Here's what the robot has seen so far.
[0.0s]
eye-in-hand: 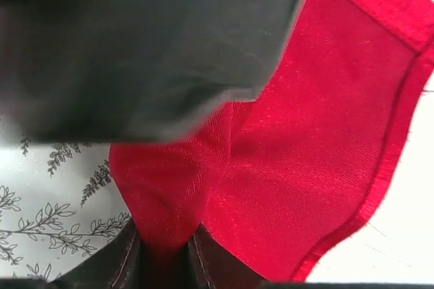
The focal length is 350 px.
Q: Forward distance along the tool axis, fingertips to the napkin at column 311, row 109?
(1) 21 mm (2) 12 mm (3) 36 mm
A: 3
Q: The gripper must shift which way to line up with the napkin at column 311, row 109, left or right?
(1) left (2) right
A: 2
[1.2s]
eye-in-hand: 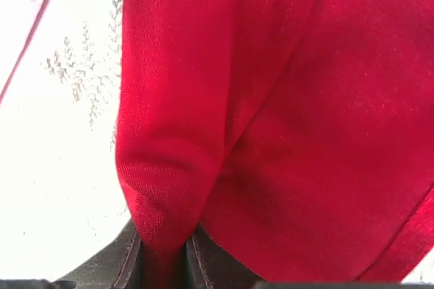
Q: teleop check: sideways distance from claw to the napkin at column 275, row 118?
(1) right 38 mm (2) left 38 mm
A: 1
